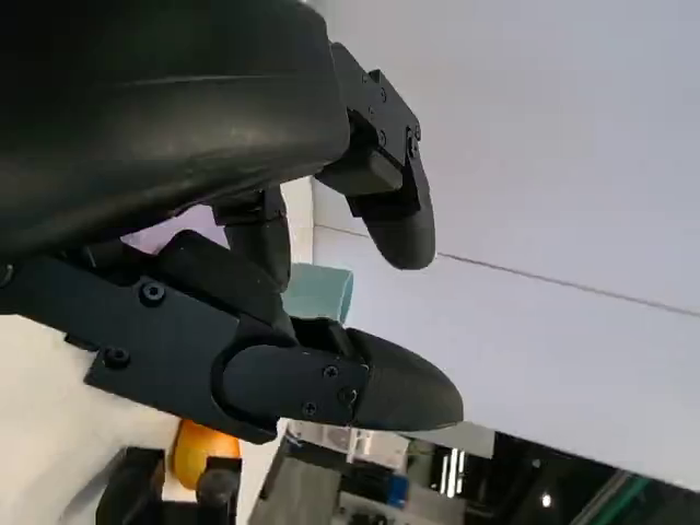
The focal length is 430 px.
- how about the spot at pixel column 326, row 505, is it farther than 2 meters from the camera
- yes
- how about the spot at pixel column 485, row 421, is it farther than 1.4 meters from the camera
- no
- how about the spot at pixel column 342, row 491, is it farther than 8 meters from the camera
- no
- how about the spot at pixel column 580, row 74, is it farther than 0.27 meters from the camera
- yes
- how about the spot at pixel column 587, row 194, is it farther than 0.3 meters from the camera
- yes
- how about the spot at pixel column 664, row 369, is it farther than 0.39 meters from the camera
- yes
